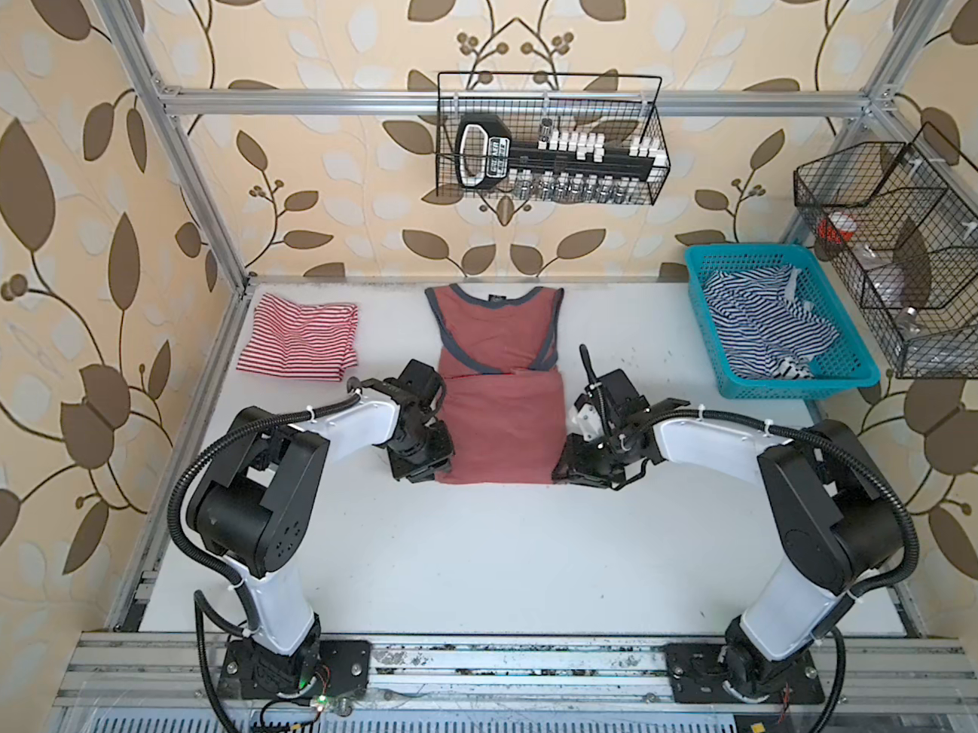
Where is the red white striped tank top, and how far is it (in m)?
(287, 338), 1.112 m
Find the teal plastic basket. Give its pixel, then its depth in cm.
(773, 327), 110.3 cm
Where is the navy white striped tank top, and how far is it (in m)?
(765, 328), 1.106 m
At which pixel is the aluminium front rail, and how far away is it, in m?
(409, 675), 0.764 m
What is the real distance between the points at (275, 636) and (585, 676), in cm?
42.7
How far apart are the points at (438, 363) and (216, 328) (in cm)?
51.1
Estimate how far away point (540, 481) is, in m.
0.929
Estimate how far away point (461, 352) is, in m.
1.098
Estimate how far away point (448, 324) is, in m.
1.132
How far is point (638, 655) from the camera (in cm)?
77.3
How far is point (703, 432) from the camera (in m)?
0.617
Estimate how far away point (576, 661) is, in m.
0.767
